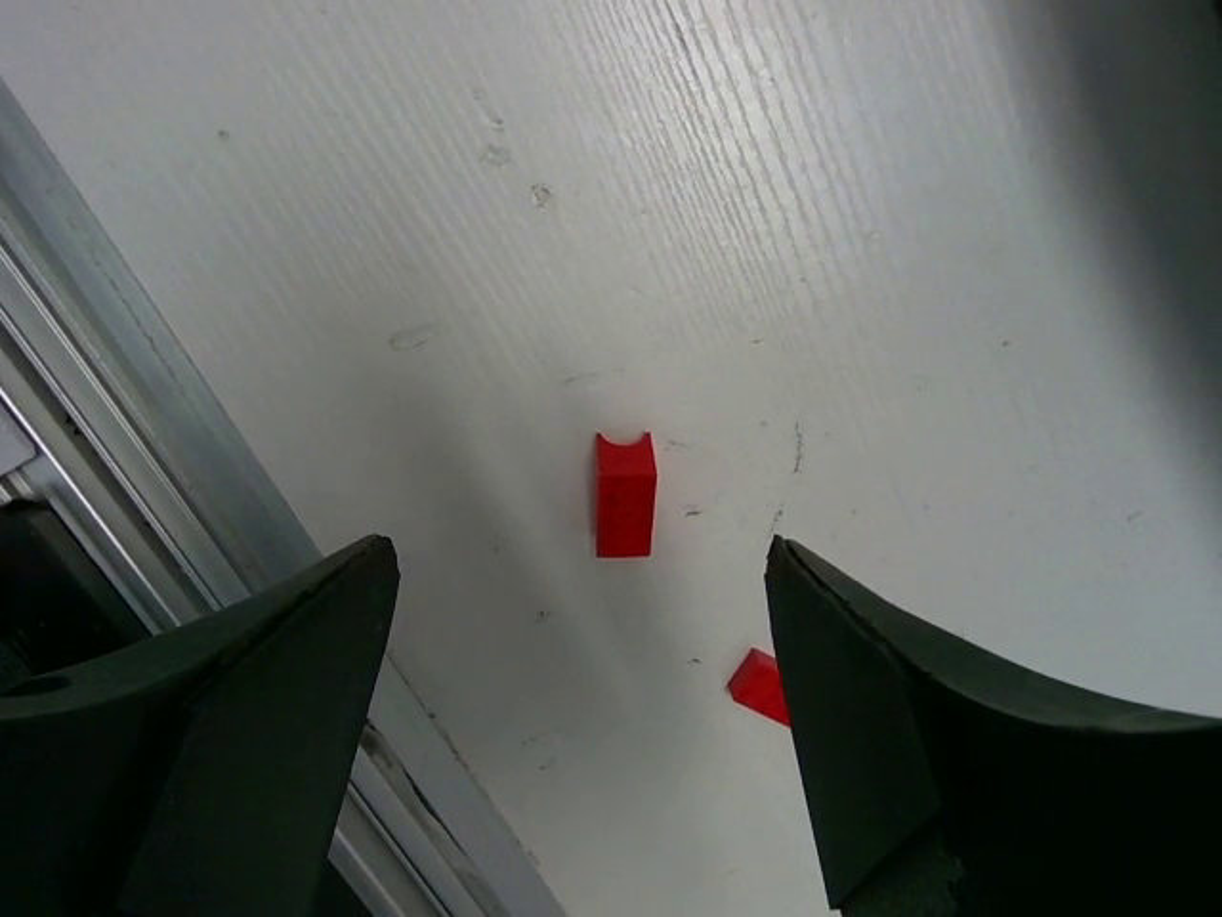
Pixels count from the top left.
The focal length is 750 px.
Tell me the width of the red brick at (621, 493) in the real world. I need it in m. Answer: 0.016 m
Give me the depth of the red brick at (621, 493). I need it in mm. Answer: 207 mm
